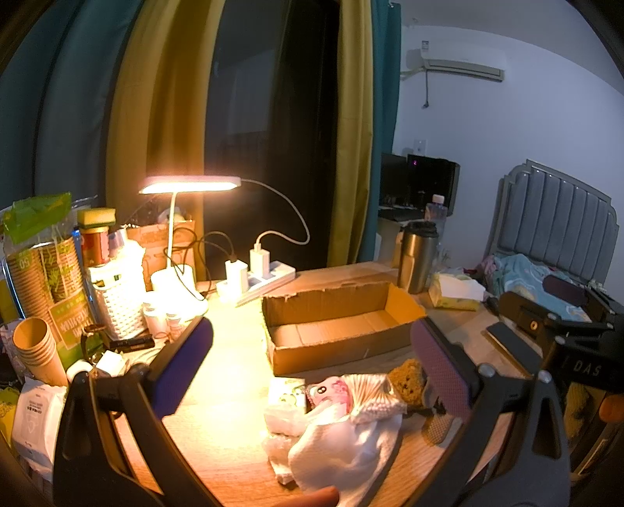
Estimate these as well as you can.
Of the small pink cartoon-printed pack at 328,392 and the surface at 426,153, the one sitting further away is the surface at 426,153.
Measured from the camera, the surface at 302,53 is 973 mm away.
The distance from the camera to the lit white desk lamp at 190,185 comes out to 278 mm.
The distance from the camera to the surface at 291,338 comes out to 386 mm.
The depth of the crumpled white cloth at 343,448 is 181 mm.
From the viewpoint of this photo, the surface at 138,187 is 424 mm away.
Comparing how far the surface at 169,354 and the surface at 350,381 are from the camera, the nearer is the surface at 169,354.
From the viewpoint of this photo, the surface at 137,343 is 296 mm away.
